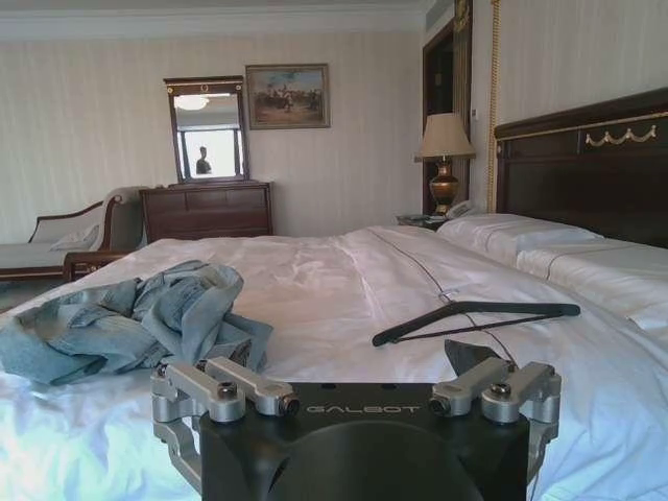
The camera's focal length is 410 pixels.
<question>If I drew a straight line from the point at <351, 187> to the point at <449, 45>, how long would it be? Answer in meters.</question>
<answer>1.61 m</answer>
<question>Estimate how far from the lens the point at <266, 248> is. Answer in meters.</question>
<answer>2.02 m</answer>
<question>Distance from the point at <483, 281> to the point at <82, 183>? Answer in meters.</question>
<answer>4.29 m</answer>
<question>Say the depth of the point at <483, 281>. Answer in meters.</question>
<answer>1.08 m</answer>
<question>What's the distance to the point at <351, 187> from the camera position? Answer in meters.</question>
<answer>4.35 m</answer>
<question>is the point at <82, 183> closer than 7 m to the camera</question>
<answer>yep</answer>
